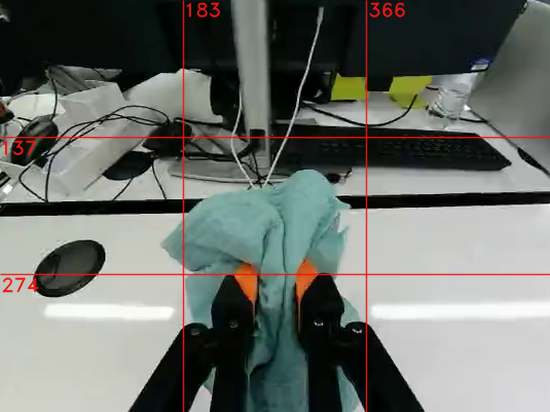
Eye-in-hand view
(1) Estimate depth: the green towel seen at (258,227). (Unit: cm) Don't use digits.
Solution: Fifteen centimetres
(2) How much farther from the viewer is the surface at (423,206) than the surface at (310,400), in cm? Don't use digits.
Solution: Thirty-three centimetres
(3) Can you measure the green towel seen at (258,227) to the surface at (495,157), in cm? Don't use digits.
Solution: Fifty-three centimetres
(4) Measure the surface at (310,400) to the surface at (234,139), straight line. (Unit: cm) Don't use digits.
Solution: Forty-eight centimetres
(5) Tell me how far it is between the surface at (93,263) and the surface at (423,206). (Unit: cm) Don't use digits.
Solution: Fifty-one centimetres
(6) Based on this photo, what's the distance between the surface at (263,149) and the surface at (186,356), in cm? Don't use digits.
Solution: Thirty-six centimetres
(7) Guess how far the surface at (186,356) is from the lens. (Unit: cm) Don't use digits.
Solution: Ten centimetres
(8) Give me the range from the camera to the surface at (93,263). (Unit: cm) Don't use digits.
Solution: Thirty-three centimetres
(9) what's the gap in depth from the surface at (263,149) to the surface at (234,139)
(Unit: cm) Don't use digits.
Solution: Eight centimetres
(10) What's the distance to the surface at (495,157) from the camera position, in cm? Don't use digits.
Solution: Forty-five centimetres
